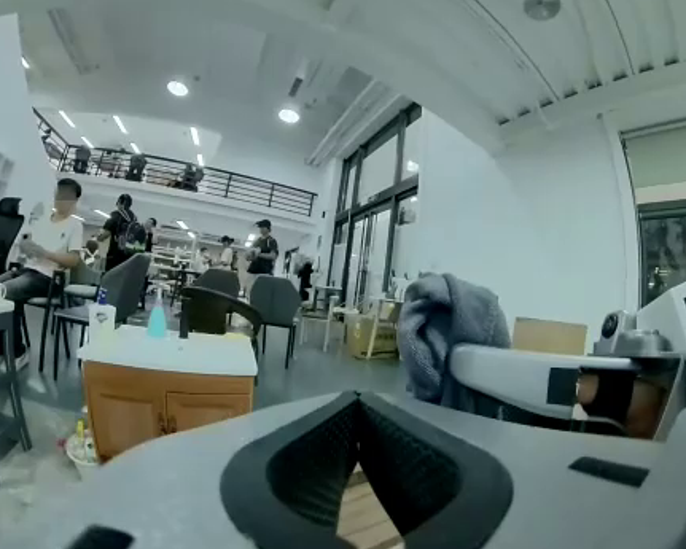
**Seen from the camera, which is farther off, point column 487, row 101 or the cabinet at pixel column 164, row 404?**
point column 487, row 101

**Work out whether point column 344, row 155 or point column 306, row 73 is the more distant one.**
point column 344, row 155

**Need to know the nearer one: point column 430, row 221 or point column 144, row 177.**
point column 430, row 221

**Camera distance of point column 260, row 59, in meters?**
3.57

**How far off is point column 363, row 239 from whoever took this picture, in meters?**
5.23

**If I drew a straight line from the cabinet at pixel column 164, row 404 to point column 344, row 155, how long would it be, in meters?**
7.10

